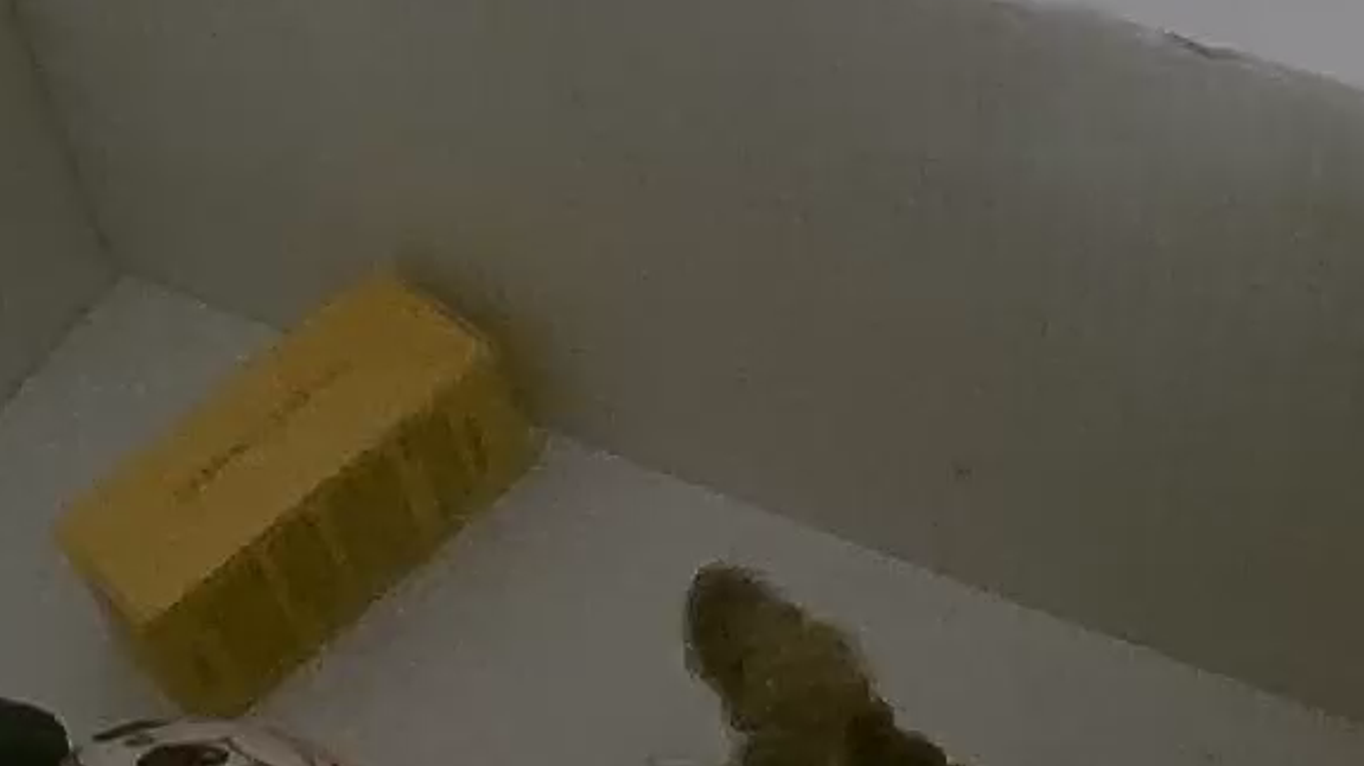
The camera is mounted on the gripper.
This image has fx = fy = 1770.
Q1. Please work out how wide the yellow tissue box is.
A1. 40 millimetres

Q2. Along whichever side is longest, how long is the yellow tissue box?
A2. 70 millimetres

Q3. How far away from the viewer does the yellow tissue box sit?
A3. 258 millimetres

